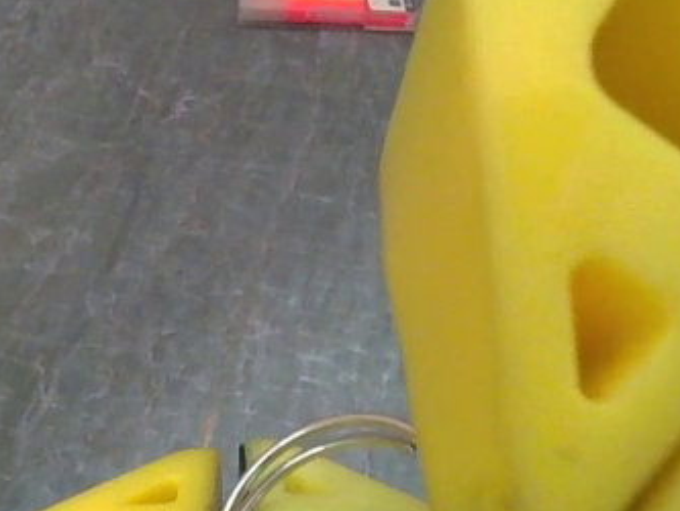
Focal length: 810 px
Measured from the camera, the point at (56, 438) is 39.9 cm away.
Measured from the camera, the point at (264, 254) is 48.3 cm away.
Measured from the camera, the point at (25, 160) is 49.1 cm away.
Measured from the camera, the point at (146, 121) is 52.5 cm away.
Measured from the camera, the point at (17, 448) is 39.3 cm away.
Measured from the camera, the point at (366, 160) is 53.8 cm away.
